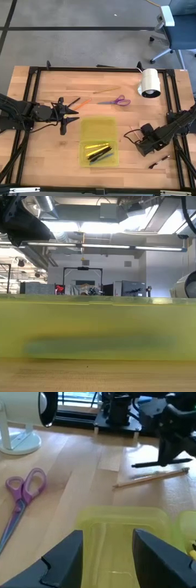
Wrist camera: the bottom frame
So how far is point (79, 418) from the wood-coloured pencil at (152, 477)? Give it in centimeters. 32.1 centimetres.
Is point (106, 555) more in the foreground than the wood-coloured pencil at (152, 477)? Yes.
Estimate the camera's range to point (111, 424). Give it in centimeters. 65.4 centimetres.
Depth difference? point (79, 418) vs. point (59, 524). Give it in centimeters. 32.8 centimetres.
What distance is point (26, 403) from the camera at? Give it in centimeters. 44.6 centimetres.
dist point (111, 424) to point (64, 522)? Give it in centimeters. 37.8 centimetres.
